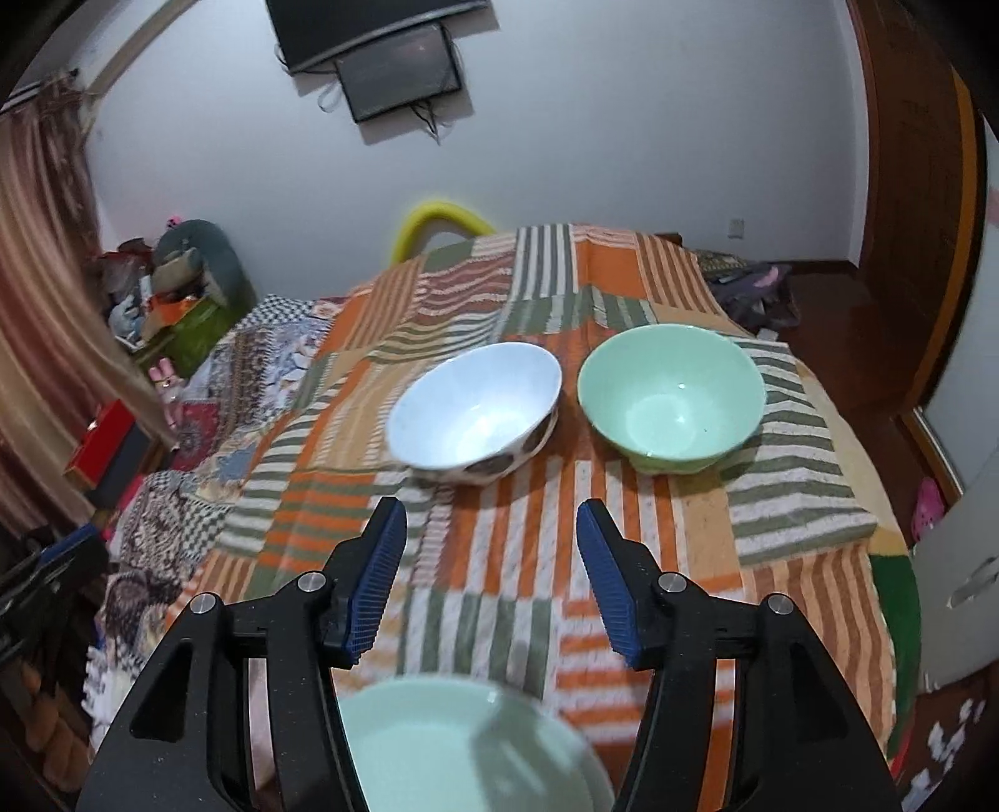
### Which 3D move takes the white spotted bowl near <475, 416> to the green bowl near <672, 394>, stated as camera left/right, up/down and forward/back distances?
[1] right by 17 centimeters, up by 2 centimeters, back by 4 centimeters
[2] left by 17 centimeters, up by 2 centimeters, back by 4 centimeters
[1] right by 17 centimeters, up by 2 centimeters, back by 4 centimeters

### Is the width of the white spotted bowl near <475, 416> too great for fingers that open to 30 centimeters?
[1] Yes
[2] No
[2] No

